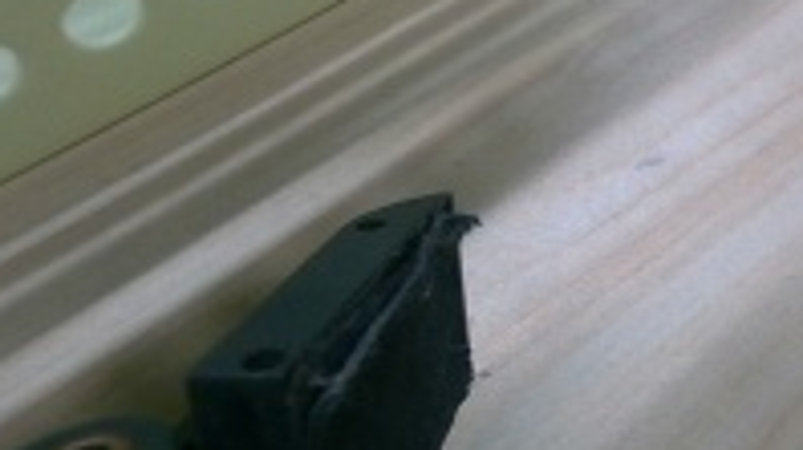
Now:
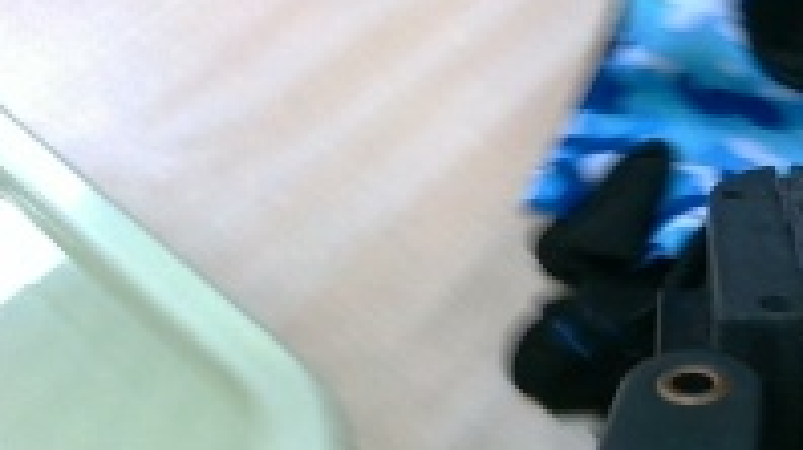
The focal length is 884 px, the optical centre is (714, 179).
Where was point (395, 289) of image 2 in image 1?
out of view
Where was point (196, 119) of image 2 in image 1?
out of view
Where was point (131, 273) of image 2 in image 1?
out of view
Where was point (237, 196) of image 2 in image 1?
out of view
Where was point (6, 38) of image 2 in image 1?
out of view
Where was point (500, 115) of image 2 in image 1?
out of view
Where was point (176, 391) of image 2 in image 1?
out of view
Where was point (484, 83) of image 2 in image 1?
out of view
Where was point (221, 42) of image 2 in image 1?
out of view
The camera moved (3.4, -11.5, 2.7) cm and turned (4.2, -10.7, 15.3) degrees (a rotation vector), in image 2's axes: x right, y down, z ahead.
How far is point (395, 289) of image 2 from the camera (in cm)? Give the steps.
Same point in image 1: out of view, so can't triangulate
Depth ≈ 18.8 cm
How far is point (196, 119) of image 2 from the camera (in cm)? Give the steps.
Same point in image 1: out of view, so can't triangulate
Depth ≈ 22.2 cm
